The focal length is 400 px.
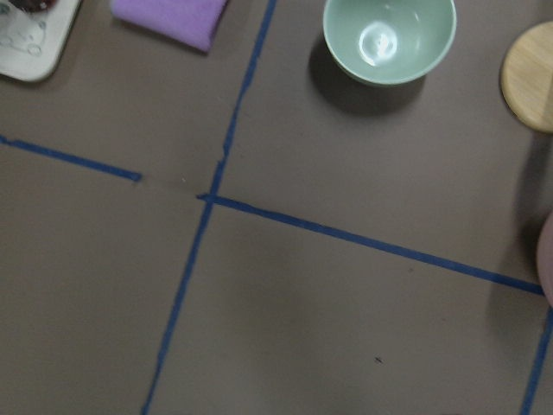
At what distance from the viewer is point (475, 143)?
17.76 inches

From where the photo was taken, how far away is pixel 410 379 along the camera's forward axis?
44.0cm

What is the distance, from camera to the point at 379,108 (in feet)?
1.51

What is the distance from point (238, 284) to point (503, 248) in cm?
29.8

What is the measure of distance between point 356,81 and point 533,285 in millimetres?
300

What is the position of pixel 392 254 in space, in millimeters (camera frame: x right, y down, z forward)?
(130, 54, 450)

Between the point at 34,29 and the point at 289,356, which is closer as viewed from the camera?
the point at 289,356

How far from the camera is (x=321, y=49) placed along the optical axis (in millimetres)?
469

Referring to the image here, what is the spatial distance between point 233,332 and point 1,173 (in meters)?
0.34

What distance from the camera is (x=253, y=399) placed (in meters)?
0.45

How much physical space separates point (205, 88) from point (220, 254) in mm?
197

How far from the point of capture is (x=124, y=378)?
1.503 feet

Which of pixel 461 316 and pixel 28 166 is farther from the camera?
pixel 28 166

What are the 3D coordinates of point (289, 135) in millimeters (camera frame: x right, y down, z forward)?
(13, -83, 465)

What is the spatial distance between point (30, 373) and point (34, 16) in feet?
1.42

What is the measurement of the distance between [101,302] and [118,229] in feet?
0.28

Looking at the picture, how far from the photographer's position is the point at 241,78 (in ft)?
1.55

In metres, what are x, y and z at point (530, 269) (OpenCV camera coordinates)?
(0.277, 0.069, 0.438)

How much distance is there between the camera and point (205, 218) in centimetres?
46.5

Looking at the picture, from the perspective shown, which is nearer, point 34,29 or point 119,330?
point 119,330

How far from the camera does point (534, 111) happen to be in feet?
1.45
